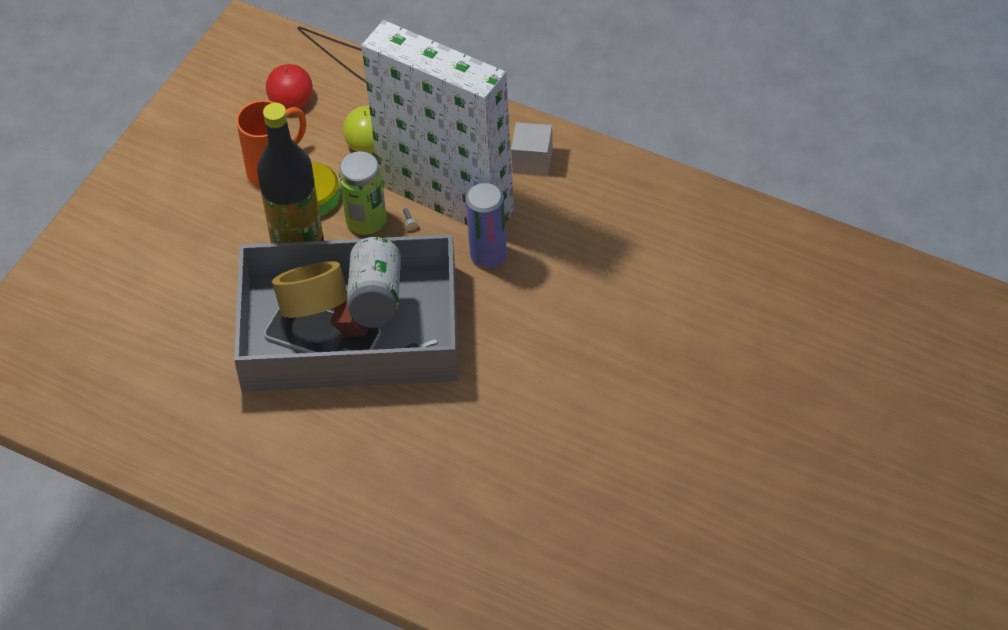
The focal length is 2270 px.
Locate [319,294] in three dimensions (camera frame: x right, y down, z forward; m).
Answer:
(-0.253, -0.028, 3.114)

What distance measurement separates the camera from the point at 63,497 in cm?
409.2

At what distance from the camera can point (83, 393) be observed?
123.82 inches

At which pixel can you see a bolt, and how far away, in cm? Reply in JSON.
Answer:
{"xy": [409, 221], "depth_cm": 328.3}

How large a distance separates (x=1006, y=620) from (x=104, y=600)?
67.77 inches

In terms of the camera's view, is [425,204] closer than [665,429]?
No

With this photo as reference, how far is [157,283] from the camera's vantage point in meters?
3.26

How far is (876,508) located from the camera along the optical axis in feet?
9.79

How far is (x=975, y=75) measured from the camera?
4620 millimetres

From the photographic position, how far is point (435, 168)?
323.5 cm

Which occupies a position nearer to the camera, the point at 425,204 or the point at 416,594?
the point at 416,594

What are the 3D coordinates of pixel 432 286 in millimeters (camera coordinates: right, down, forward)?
(-101, -41, 3231)

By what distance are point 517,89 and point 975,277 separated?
5.336 feet

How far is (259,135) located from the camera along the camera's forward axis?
10.715 ft

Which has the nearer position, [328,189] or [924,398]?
[924,398]

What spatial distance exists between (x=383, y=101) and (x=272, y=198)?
20.9 cm

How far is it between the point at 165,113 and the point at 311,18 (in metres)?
1.38

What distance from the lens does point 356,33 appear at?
15.612 feet
